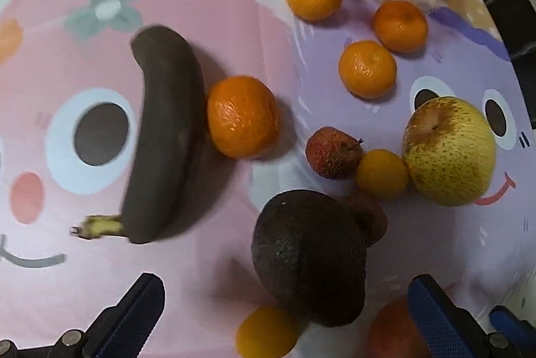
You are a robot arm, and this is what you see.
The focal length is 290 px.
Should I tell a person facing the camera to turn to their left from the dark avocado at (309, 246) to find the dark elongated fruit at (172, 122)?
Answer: no
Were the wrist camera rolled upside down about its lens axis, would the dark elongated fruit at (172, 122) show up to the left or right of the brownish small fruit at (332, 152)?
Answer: right
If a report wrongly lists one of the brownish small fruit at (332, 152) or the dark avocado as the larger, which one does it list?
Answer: the brownish small fruit
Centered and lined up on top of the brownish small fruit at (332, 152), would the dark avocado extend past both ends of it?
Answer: yes
